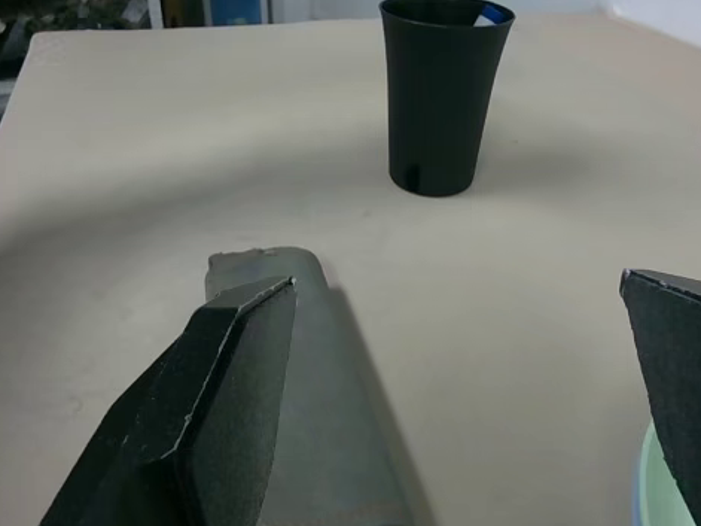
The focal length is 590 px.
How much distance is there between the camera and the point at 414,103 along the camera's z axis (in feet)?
1.082

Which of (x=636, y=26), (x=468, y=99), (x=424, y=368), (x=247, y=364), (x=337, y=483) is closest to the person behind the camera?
(x=247, y=364)

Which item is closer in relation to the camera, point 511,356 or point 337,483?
point 337,483

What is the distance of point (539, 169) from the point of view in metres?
0.406

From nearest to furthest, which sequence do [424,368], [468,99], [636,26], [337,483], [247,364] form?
[247,364]
[337,483]
[424,368]
[468,99]
[636,26]

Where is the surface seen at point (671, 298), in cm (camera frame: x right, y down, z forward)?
(4.8, 0.5, 8.4)

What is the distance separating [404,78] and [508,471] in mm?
215

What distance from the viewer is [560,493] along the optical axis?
20.9 centimetres

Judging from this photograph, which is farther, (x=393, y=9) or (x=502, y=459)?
(x=393, y=9)

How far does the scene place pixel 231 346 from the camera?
7.5cm

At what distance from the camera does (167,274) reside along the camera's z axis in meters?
0.308

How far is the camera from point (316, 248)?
0.326m

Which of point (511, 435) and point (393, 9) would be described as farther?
point (393, 9)

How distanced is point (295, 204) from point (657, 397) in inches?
11.44

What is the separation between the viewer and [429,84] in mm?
318

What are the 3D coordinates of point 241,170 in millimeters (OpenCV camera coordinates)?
(-73, -62, 393)

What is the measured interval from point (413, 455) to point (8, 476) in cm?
14.6

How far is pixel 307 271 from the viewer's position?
282 millimetres

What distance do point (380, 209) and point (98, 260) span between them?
0.160m

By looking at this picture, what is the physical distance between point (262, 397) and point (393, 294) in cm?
21.5

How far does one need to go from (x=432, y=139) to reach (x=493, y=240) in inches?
2.75

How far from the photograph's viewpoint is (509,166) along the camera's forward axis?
40.7 cm

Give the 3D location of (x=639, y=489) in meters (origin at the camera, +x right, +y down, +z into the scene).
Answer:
(0.096, 0.076, 0.190)
